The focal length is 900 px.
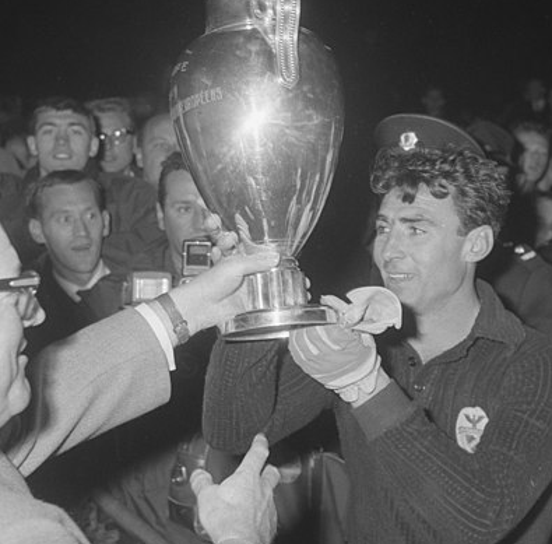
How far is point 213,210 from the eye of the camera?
189 centimetres

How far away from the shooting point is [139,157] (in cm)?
532

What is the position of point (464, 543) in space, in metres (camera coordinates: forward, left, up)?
(1.78, -0.37, -0.54)

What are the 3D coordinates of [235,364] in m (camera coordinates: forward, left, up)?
(2.07, 0.09, -0.21)

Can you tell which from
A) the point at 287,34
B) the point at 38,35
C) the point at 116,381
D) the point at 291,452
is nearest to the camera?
the point at 287,34

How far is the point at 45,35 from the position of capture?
10275 millimetres

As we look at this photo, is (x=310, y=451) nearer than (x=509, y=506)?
No

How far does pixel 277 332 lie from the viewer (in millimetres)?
1723

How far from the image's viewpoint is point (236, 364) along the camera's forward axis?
2.07 metres

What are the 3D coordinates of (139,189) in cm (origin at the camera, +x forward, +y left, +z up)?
(467, 71, 43)

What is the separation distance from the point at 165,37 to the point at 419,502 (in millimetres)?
9373

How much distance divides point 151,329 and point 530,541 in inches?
39.6

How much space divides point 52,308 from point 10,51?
741 centimetres

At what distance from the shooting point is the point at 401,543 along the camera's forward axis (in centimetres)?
206

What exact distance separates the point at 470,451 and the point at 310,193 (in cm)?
71

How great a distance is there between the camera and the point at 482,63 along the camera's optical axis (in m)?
11.6

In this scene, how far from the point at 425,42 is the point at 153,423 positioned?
9.01m

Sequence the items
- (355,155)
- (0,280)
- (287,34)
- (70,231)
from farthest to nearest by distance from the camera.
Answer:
(355,155) → (70,231) → (287,34) → (0,280)

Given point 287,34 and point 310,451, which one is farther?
point 310,451

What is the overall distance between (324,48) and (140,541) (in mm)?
1795

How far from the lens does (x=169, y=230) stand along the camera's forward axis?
12.4 feet

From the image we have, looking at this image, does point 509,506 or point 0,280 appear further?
point 509,506

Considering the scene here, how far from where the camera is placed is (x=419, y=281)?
2215mm
